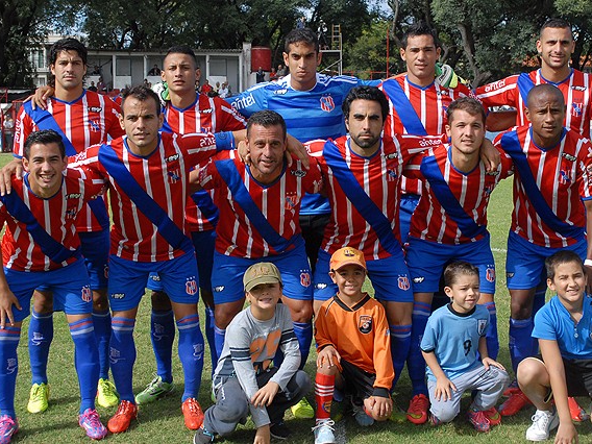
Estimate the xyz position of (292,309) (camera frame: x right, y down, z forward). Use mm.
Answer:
(-22, 541, 4587)

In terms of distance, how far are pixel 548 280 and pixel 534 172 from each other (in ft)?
2.44

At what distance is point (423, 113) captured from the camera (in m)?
5.16

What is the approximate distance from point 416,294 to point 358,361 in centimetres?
63

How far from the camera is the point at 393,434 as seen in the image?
4206 millimetres

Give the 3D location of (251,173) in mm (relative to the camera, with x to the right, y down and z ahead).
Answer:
(-270, -296, 4509)

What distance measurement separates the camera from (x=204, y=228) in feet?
16.8

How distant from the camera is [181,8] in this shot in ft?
140

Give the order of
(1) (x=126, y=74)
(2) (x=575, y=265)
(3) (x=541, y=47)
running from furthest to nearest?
1. (1) (x=126, y=74)
2. (3) (x=541, y=47)
3. (2) (x=575, y=265)

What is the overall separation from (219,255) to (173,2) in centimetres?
4098

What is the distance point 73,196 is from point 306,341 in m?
1.67

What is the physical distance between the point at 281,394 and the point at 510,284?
67.9 inches

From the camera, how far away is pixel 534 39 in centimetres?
3574

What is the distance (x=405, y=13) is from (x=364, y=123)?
41026 millimetres

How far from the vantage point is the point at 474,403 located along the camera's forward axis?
4283 mm

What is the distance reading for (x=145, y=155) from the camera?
4.42m

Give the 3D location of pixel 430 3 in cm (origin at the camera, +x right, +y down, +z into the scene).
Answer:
(742, -1200, 4044)

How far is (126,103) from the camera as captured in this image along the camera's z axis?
4.38 m

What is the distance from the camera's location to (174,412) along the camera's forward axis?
458cm

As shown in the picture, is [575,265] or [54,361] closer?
[575,265]

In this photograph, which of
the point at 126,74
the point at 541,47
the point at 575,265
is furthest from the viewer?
the point at 126,74

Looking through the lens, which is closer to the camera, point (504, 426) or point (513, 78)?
point (504, 426)

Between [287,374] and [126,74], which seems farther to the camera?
[126,74]
